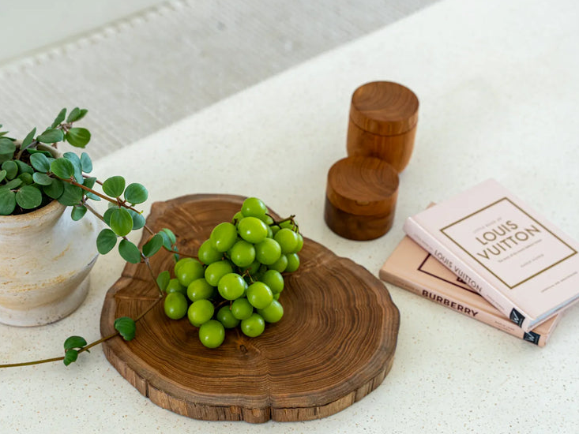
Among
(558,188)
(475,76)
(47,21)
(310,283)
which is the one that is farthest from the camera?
(47,21)

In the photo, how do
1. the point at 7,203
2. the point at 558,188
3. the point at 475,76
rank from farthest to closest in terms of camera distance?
the point at 475,76 > the point at 558,188 > the point at 7,203

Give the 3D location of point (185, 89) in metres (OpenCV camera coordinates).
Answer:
(-0.24, -0.30, 1.78)

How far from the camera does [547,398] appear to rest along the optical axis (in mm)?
808

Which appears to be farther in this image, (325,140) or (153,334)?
(325,140)

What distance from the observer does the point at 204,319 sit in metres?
0.78

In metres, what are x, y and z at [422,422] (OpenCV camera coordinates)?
(0.14, 0.21, 0.78)

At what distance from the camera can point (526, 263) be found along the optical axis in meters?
0.88

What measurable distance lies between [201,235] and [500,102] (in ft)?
1.79

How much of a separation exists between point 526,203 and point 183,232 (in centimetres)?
44

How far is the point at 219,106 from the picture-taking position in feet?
3.79

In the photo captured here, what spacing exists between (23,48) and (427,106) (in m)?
1.05

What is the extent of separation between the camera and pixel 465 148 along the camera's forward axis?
1107 millimetres

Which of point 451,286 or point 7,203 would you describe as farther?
point 451,286

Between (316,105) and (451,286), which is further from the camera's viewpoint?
(316,105)

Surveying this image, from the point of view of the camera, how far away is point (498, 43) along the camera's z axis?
130 cm

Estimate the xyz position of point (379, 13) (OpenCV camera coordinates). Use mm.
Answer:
(237, -535, 2036)

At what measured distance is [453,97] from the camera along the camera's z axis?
120 cm

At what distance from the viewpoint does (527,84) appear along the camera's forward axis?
4.01 feet

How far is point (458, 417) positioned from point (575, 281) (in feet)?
0.71

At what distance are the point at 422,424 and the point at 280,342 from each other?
167 millimetres

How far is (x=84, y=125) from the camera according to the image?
1.65 m

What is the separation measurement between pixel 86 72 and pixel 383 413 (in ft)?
4.17
